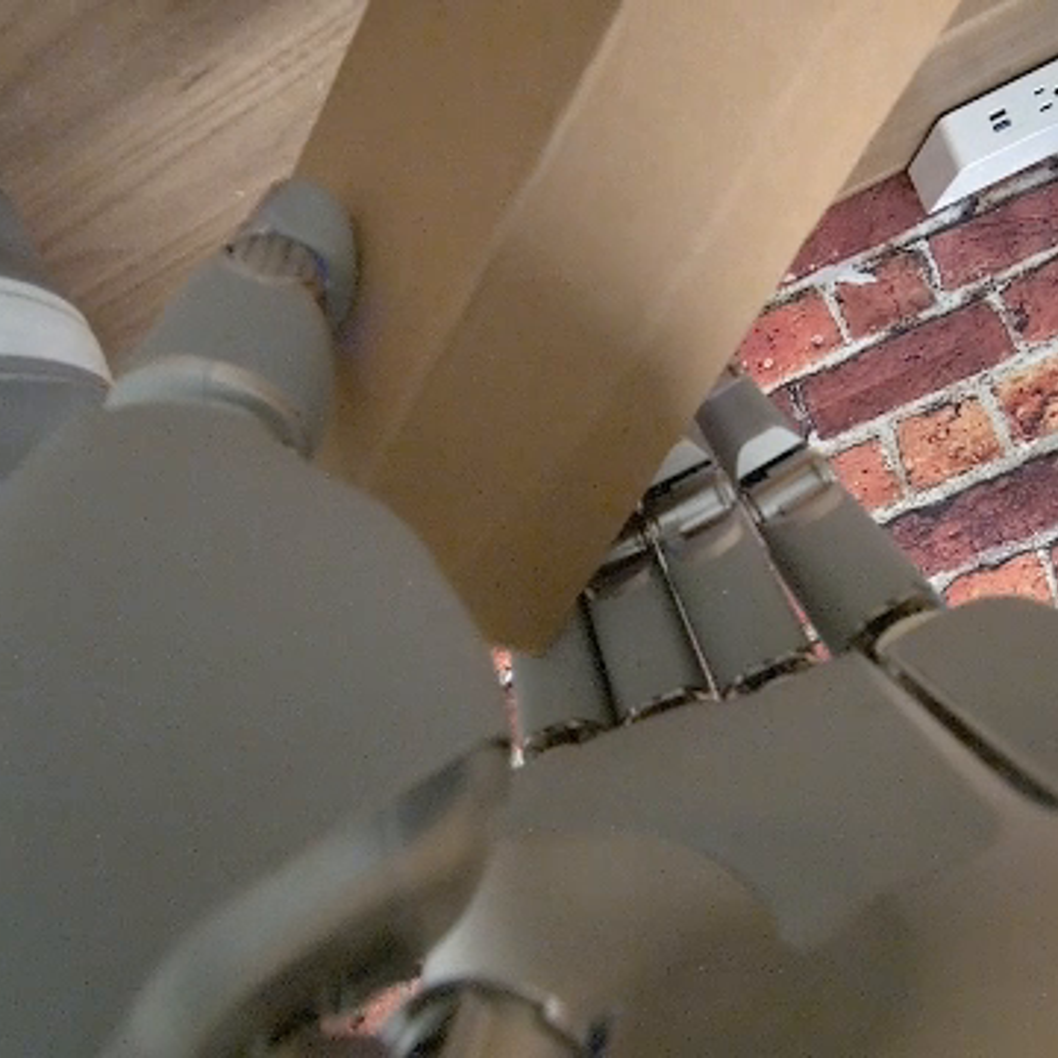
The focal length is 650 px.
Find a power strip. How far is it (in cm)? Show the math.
Pixel: (1047, 107)
Opposite edges: (1002, 85), (1039, 159)
Size in pixels = √((1039 − 1002)² + (159 − 85)²) = 83 px
Real size ≈ 6.4 cm
Depth = focal length × real size / size in pixels = 650 × 6.4 / 83 = 50.1 cm
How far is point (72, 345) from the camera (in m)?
0.211
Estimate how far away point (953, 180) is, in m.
0.535
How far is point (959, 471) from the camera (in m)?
0.589
